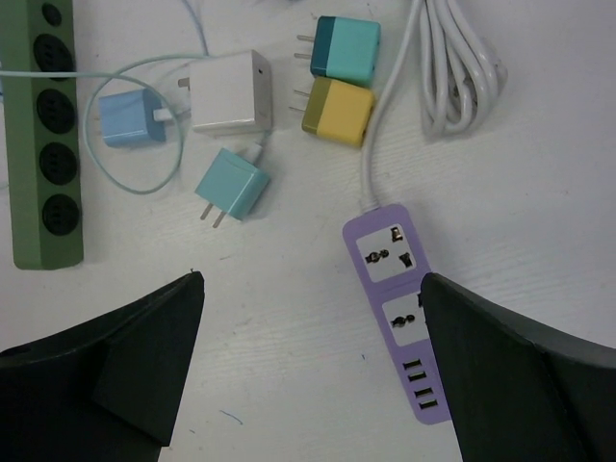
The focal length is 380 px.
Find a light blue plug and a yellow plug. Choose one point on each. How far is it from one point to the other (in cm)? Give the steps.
Light blue plug: at (234, 183), depth ≈ 28.6 cm
Yellow plug: at (339, 110), depth ≈ 26.8 cm
Difference across the image ≈ 9.2 cm
Depth difference = 28.6 − 26.8 = 1.8 cm
Straight-line distance = √(difference across the image² + depth difference²) = √(9.2² + 1.8²) = 9.4 cm
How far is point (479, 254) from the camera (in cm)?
28.0
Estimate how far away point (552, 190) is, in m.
0.266
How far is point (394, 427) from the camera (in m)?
0.307
